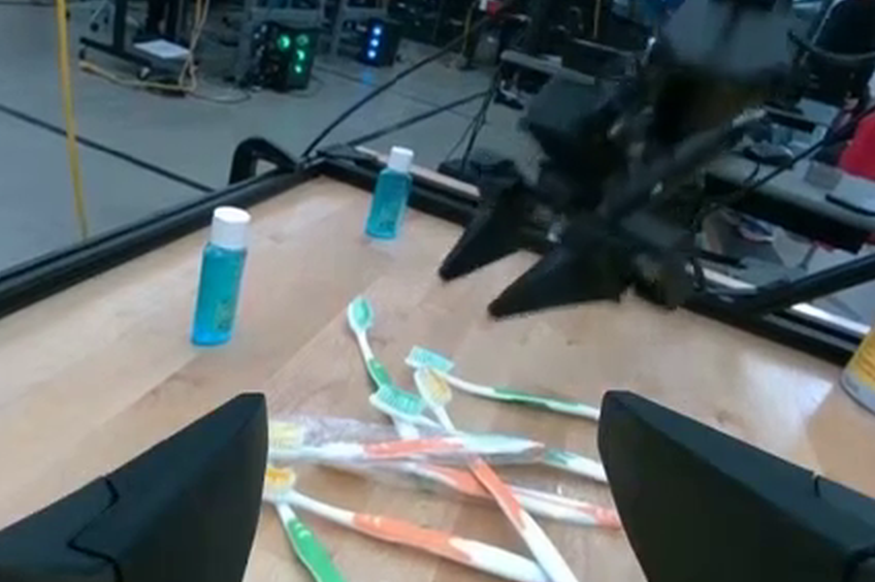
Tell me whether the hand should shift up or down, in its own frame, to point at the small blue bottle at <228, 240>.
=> Down
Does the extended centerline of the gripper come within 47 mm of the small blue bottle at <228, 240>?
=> Nope
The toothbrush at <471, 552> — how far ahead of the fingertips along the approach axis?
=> Approx. 170 mm
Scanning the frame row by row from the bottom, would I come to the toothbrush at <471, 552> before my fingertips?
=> Yep
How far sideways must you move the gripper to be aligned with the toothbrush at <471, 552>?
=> Right 40 mm
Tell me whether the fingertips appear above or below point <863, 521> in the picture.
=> Above
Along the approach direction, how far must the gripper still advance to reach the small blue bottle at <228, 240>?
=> Approx. 305 mm
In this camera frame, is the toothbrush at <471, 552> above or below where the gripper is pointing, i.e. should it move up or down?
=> Down
